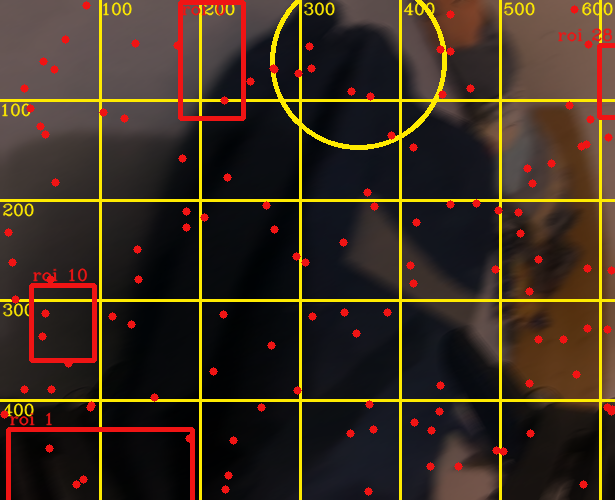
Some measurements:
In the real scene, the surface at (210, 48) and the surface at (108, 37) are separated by 5 centimetres, point to point.
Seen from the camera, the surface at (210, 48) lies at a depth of 11 centimetres.
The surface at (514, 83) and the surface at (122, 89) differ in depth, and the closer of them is the surface at (122, 89).
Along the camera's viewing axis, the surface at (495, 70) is 44 centimetres out.
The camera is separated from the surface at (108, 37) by 8 centimetres.
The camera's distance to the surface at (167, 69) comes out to 10 centimetres.
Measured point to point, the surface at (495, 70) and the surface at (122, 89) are 61 centimetres apart.
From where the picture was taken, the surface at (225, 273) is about 9 centimetres away.
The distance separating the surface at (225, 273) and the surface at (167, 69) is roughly 8 centimetres.
